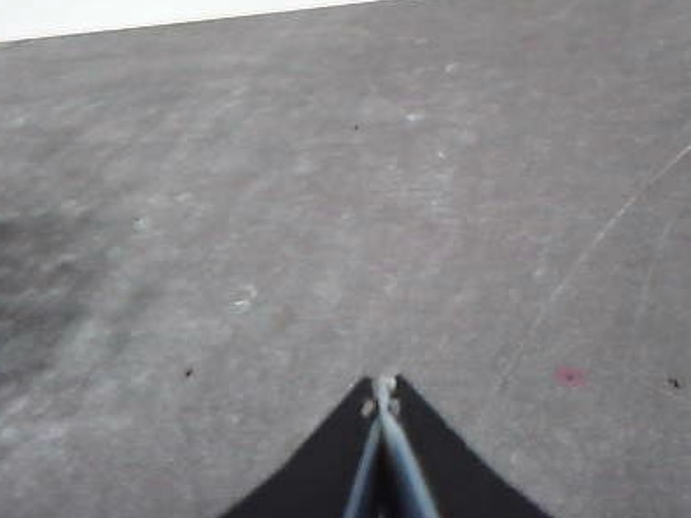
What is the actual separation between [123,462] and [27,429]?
0.174ft

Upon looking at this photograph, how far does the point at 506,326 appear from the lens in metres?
0.325

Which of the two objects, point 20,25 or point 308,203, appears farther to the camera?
point 20,25

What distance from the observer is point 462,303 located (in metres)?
0.343

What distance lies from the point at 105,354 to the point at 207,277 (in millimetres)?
63

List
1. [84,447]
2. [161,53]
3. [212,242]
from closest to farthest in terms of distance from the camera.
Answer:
1. [84,447]
2. [212,242]
3. [161,53]

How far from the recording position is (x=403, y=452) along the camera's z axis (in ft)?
0.331

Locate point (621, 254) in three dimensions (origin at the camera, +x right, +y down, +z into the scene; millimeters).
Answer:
(124, -2, 350)

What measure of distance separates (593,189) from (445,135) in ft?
0.379

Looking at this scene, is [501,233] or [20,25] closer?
[501,233]

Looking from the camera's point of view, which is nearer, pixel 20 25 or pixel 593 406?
pixel 593 406

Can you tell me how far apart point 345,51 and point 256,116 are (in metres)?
0.125

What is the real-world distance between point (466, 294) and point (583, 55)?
0.927ft

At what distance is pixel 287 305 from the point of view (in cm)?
36.7

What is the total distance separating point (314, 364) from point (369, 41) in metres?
0.402

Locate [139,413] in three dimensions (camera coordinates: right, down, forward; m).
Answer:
(-0.083, 0.063, 0.325)

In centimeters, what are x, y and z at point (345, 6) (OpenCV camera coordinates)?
(0.0, -24.5, 75.9)

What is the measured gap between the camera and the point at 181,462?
0.298m

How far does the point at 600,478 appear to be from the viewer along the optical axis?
25.5 centimetres

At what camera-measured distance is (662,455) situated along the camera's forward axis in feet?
0.845

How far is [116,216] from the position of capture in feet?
1.554

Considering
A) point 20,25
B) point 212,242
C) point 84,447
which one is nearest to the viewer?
point 84,447

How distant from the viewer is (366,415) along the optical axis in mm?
111
